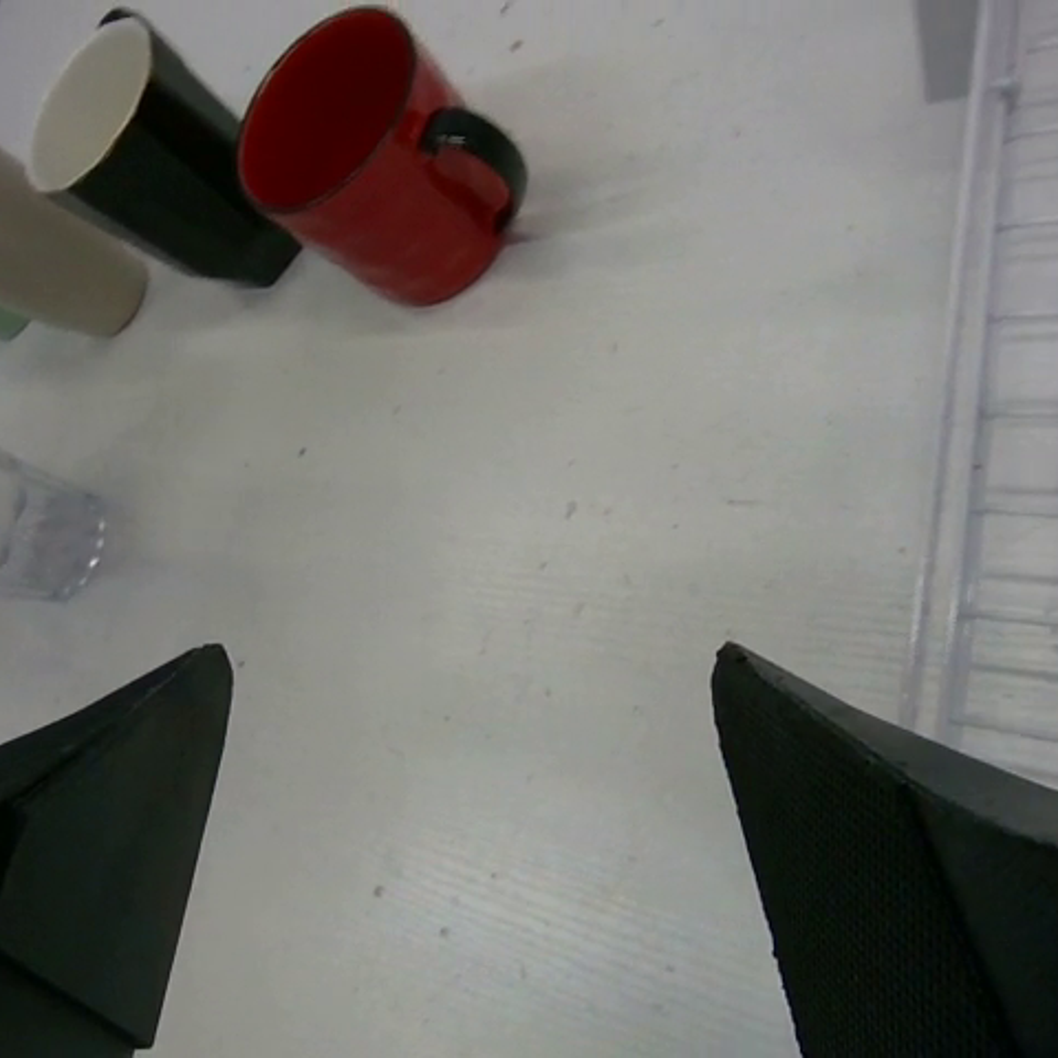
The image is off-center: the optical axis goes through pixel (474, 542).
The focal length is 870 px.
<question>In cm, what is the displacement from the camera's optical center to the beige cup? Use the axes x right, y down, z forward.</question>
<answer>(-23.0, -14.9, 44.3)</answer>
